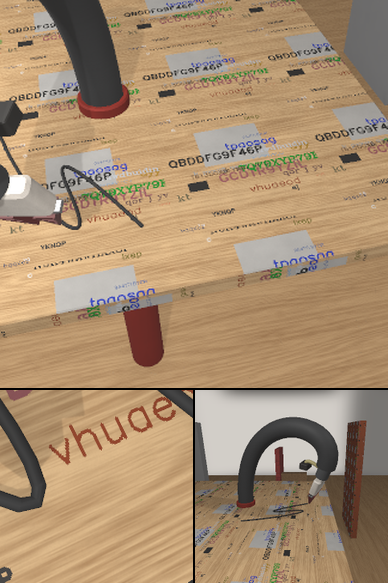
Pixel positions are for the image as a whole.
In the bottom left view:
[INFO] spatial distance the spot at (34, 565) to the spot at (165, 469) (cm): 6
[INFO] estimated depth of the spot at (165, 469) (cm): 22
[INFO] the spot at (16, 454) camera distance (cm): 21
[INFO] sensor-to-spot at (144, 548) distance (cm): 22
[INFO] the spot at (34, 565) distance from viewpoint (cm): 20
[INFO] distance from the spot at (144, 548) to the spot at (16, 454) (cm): 6
